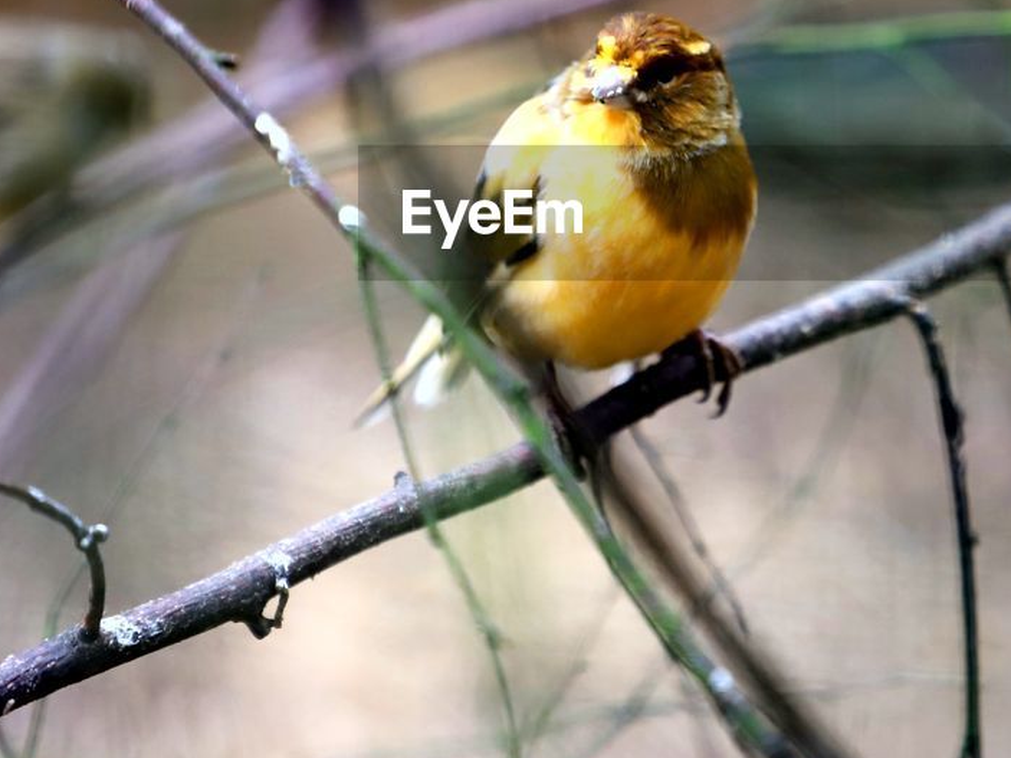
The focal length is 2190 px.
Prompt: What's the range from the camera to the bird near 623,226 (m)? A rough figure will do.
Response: 0.44

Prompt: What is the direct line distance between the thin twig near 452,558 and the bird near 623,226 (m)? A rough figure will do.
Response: 0.09

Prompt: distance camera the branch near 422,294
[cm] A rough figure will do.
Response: 37

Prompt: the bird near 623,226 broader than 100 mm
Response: no

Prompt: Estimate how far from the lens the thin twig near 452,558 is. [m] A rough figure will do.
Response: 0.39

